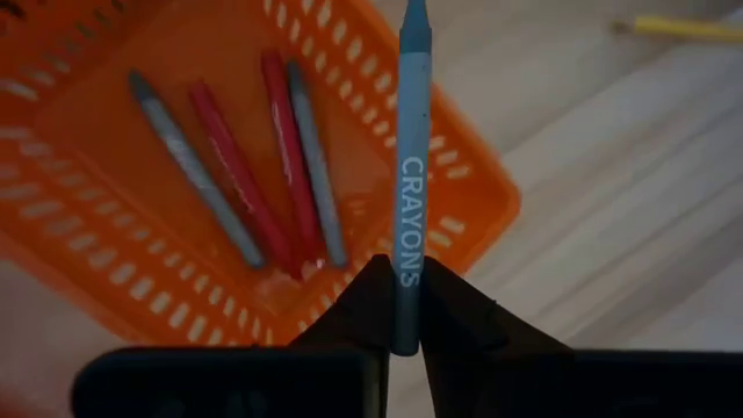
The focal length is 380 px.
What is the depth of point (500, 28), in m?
0.18
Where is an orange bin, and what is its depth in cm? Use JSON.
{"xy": [189, 44], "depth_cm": 14.2}
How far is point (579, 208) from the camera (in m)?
0.21
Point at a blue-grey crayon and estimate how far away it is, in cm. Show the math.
Position in the image: (164, 123)
Opposite edges: (129, 73), (261, 267)
Apparent size = sqrt((261 - 129)^2 + (267 - 73)^2) = 235 px
Actual size: about 8.8 cm
Distance from the camera = focal length * actual size / apparent size = 380 * 8.8 / 235 = 14.2 cm
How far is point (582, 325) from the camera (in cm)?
21.6
